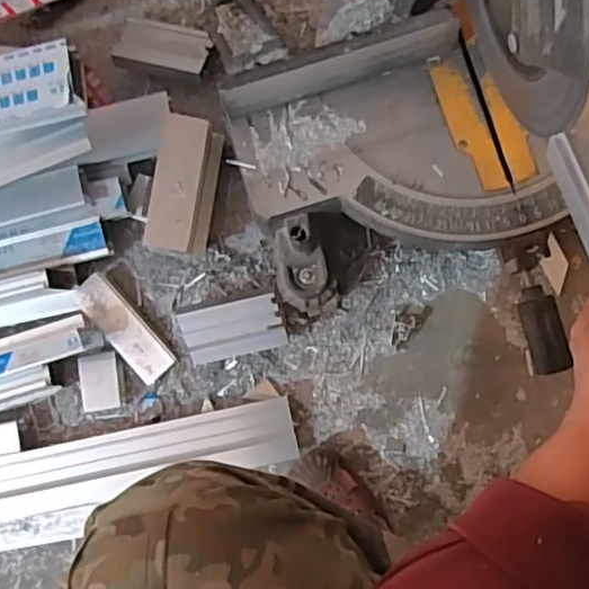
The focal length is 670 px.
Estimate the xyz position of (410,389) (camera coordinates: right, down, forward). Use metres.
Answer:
(0.131, 0.107, 0.743)

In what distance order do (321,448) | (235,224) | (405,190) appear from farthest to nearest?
1. (235,224)
2. (321,448)
3. (405,190)

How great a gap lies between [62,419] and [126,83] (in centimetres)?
40.1

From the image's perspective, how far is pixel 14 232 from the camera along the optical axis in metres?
0.772

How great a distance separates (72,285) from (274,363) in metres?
0.245

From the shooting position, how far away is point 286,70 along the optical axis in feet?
1.926

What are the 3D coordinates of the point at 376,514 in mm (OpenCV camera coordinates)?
(87, 232, 697)

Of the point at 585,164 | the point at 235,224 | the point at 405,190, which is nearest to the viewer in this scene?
the point at 585,164

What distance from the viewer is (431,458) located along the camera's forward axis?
2.391ft

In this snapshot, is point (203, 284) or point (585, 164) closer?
point (585, 164)

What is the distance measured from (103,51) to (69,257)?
0.875 feet

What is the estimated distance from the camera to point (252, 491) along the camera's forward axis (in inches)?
14.23

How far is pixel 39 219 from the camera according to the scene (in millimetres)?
770

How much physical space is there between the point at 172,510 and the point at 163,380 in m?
0.430

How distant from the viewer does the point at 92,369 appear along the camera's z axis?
76.6cm

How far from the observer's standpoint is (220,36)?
0.727 metres

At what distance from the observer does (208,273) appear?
2.532 ft

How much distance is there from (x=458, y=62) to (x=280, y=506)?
0.469m

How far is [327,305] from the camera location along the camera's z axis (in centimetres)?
74.9

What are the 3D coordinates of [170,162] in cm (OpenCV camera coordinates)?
(-12.6, -13.5, 69.6)

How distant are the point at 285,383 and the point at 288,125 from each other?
288 mm

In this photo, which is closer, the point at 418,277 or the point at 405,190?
the point at 405,190

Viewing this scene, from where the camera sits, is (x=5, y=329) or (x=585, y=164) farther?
(x=5, y=329)
